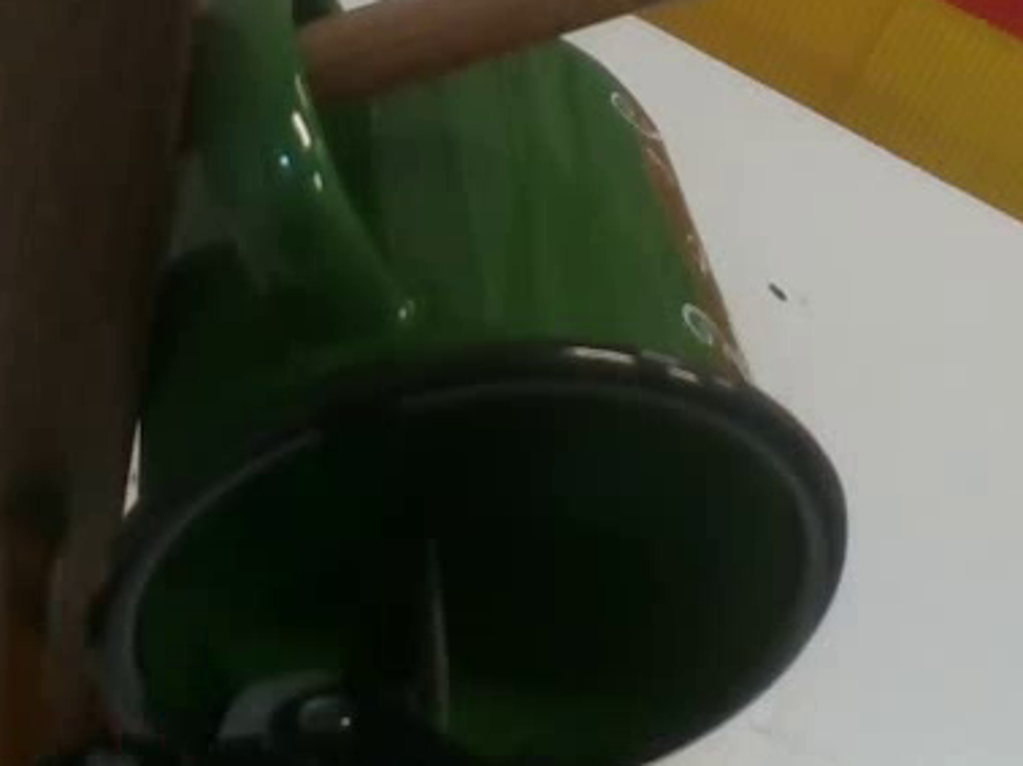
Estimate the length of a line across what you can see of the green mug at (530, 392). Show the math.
Physical size ~ 8.0 cm
Edge pixels: (156, 333), (808, 437)
Size in the image = sqrt((808 - 156)**2 + (437 - 333)**2) = 660 px
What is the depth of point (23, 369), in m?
0.20
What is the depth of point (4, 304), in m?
0.19
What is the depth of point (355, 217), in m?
0.18
